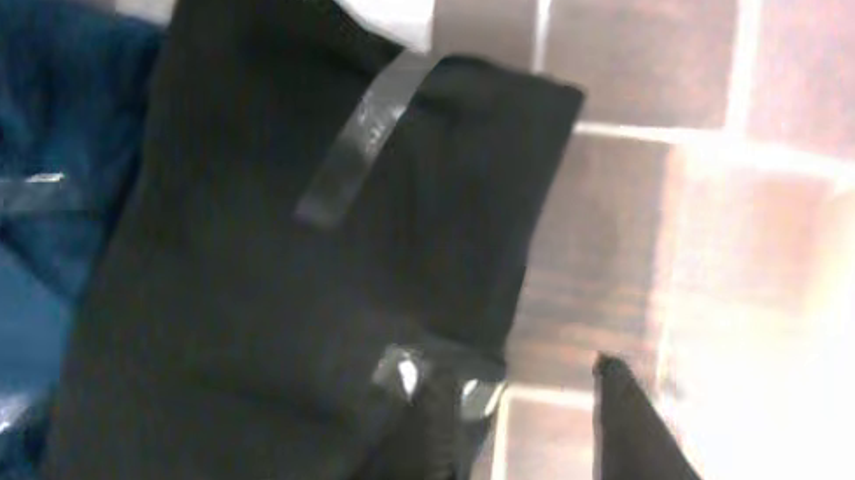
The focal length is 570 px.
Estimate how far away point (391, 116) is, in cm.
17.5
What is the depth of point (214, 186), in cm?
16.9
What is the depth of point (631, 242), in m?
0.22
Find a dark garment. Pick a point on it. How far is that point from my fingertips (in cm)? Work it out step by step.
Where the fingertips would meet: pixel (501, 395), depth ~ 9.5 cm
Dark garment: pixel (249, 305), depth ~ 16.8 cm
Ahead = object depth - fingertip depth = 16.8 - 9.5 = 7.3 cm
Right of the fingertips ~ -7.5 cm
Down from the fingertips ~ 0.0 cm
Total distance = sqrt(ahead**2 + right**2 + down**2) = sqrt(7.3**2 + (-7.5)**2 + 0.0**2) = 10.5 cm
